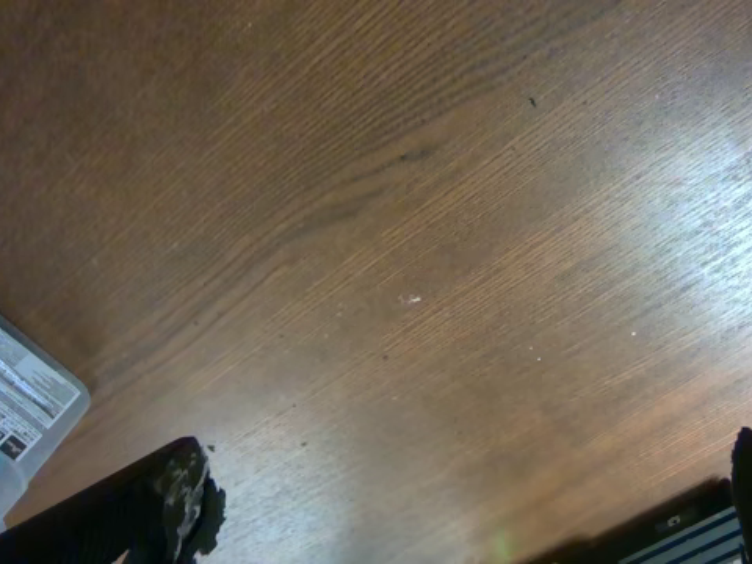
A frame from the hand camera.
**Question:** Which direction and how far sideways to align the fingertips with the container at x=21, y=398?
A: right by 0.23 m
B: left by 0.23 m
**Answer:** B: left by 0.23 m

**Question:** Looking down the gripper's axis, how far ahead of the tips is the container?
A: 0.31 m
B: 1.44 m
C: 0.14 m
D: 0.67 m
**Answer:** C: 0.14 m

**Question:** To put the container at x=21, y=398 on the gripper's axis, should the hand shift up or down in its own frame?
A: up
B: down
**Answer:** B: down

